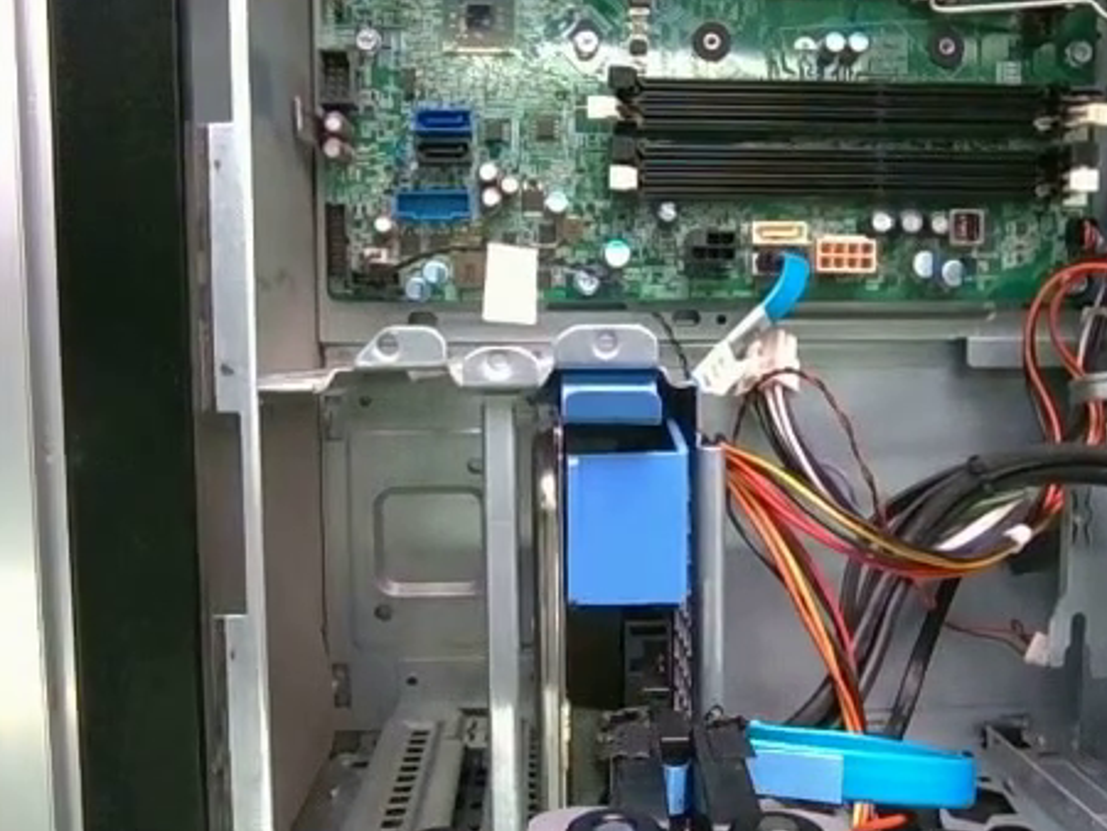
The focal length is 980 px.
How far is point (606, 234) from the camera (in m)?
0.30
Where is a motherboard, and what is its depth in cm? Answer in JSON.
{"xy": [633, 45], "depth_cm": 30.2}
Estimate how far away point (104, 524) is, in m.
0.14
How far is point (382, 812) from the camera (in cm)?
24.8
